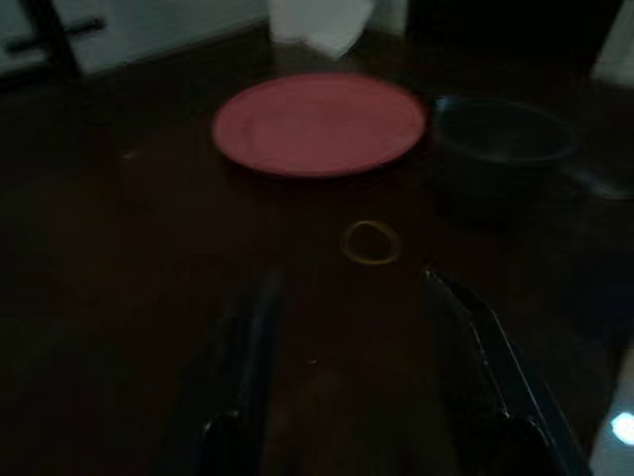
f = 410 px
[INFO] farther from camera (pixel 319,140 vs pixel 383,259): pixel 319,140
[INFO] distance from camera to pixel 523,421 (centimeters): 6
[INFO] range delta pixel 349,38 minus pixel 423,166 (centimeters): 26
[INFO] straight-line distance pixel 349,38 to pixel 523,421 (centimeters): 67
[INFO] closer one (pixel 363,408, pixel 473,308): pixel 473,308
